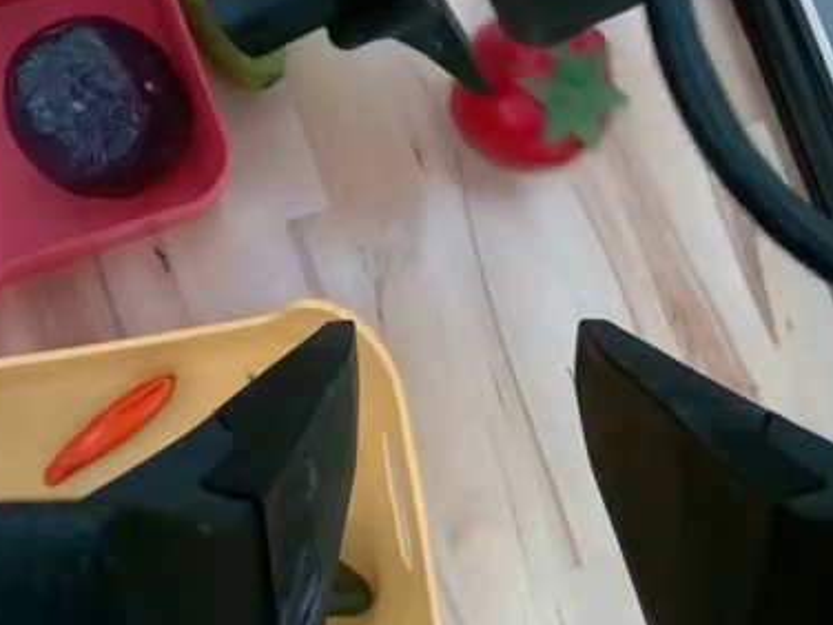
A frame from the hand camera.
Query: What's the actual width across the purple plum? Answer in millimeters. Answer in JSON.
Result: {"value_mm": 59}
Query: How far is the purple plum from where the picture was taken? Answer in millimeters. Answer in JSON.
Result: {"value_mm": 246}
Query: Compute the depth of the small orange chili in camera coordinates. Answer in millimeters. Answer in JSON.
Result: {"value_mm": 272}
